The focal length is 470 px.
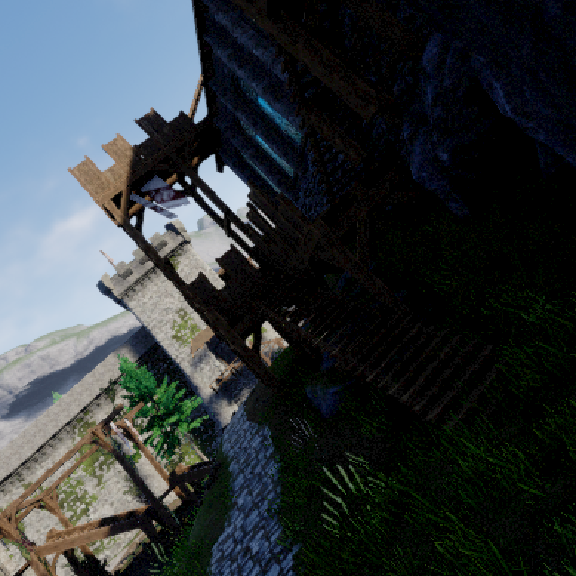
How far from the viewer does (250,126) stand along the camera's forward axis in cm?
1961

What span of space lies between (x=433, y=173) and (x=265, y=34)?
8.18m

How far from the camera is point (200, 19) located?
52.4 feet

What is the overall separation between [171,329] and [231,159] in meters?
32.6

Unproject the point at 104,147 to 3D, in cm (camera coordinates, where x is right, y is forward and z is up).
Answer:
(-892, 2197, 687)

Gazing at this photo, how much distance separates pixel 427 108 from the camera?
8530mm

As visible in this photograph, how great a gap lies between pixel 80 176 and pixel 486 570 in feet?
70.8

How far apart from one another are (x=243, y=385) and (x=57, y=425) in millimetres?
20623

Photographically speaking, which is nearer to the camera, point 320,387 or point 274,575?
point 274,575

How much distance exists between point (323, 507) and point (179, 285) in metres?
12.9

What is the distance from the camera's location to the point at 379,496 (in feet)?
27.4

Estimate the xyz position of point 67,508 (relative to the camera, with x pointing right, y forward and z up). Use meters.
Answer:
(-23.05, 52.82, -22.36)

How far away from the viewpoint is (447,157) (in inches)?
347

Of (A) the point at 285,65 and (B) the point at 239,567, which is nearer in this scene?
(A) the point at 285,65

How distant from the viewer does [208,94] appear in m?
20.3

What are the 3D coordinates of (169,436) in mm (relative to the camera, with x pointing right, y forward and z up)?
(-8839, 36944, -10603)

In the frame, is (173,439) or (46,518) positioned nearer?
(173,439)

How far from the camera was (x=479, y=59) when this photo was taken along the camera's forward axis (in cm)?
710

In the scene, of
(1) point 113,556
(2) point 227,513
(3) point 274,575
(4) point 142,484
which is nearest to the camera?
(3) point 274,575

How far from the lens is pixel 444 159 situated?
8843 millimetres

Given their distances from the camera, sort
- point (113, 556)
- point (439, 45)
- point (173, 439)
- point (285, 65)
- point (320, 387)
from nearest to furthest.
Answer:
1. point (439, 45)
2. point (285, 65)
3. point (320, 387)
4. point (173, 439)
5. point (113, 556)

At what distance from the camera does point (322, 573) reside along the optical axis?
26.6 ft

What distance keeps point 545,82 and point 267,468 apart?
1260 cm
